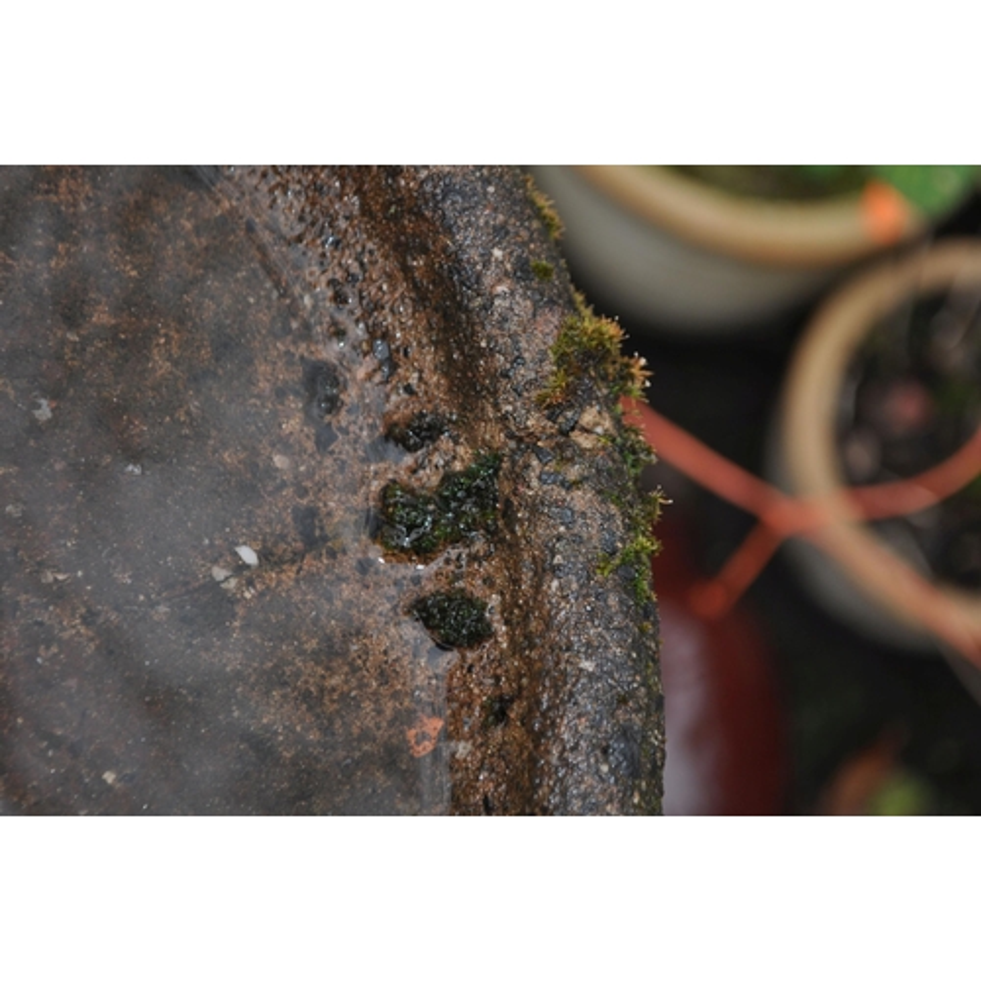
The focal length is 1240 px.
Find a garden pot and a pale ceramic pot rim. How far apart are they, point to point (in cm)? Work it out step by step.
Garden pot: at (703, 246), depth: about 66.6 cm
Pale ceramic pot rim: at (746, 216), depth: about 65.2 cm
Difference across the image: about 2.4 cm
Depth difference = 66.6 - 65.2 = 1.4 cm
Total distance = sqrt(difference across the image^2 + depth difference^2) = sqrt(2.4^2 + 1.4^2) = 2.8 cm
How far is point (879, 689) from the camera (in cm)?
83.4
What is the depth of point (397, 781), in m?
0.637
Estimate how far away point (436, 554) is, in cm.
63.7
